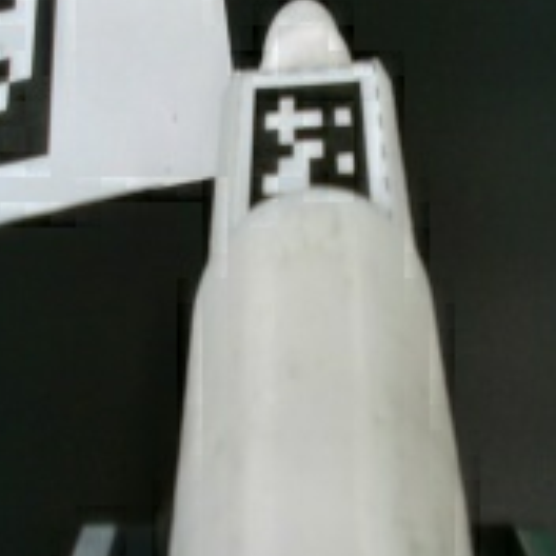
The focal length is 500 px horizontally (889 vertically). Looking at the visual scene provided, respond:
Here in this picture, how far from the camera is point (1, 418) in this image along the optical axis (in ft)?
0.35

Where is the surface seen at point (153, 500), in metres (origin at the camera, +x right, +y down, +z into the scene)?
(-0.025, 0.025, 0.100)

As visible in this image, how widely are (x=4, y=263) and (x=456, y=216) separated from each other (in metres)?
0.11

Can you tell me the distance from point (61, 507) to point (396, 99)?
102 mm

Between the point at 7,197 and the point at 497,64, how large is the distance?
135 mm

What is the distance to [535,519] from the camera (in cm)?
9.9

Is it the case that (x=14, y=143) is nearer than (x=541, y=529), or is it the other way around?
(x=541, y=529)

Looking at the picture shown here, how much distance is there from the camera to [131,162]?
5.17 inches

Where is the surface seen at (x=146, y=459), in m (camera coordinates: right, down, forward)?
(-0.027, 0.021, 0.103)

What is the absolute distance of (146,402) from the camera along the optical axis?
0.11 metres

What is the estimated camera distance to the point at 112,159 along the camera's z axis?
131 mm

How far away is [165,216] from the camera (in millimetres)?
125

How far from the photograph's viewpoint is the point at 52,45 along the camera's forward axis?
14.5 cm

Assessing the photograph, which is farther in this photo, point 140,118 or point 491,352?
point 140,118

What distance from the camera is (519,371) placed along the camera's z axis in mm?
111

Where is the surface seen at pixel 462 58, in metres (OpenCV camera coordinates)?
(0.054, -0.036, 0.146)

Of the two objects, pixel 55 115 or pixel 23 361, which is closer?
pixel 23 361

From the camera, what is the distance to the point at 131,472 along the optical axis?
0.10 metres

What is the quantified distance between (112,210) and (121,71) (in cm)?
2.9

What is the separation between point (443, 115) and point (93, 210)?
94 millimetres
